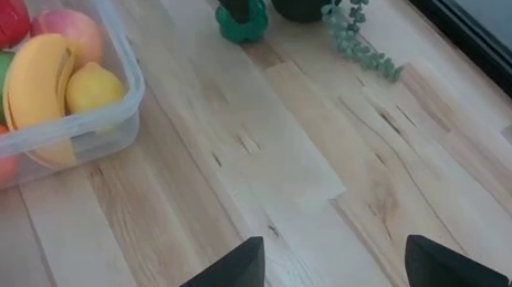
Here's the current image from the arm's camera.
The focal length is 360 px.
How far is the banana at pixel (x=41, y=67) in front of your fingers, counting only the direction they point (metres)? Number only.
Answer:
0.160
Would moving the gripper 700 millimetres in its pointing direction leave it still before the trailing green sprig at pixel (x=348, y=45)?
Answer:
No.
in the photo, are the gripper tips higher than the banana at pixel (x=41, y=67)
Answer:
No.
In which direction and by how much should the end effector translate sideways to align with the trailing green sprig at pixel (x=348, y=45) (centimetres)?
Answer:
3.7 to the right
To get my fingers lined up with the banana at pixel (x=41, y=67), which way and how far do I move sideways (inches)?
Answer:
7.5 to the left
